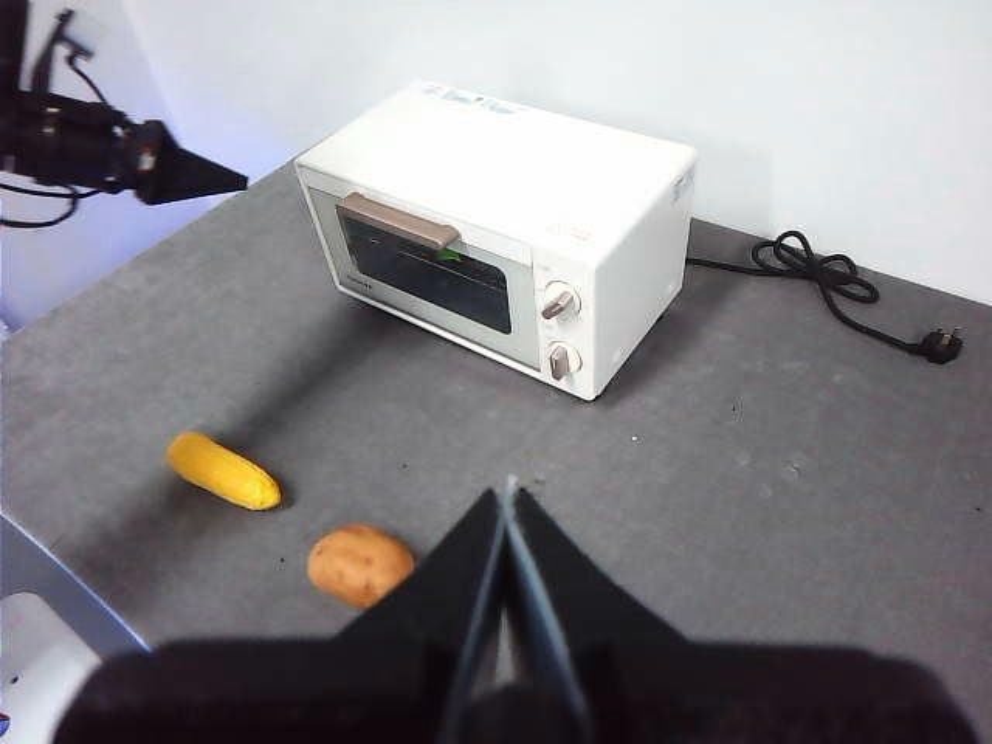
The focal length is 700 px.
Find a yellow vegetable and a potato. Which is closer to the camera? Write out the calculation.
Yellow vegetable: pixel (194, 456), depth: about 67.4 cm
Potato: pixel (357, 564), depth: about 56.6 cm
Comparison: 56.6 < 67.4
Answer: potato
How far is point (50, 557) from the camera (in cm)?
65.0
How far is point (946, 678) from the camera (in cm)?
52.7
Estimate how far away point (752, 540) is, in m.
0.615
